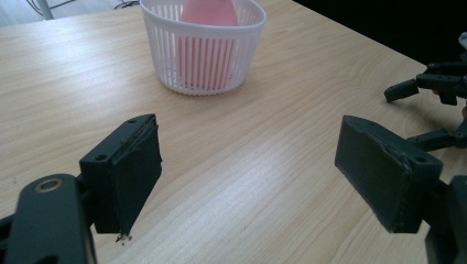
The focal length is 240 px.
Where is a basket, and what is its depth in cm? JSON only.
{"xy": [203, 51], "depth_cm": 25.3}
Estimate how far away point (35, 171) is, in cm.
21.3
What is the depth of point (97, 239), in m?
0.183
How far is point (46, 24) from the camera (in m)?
0.376
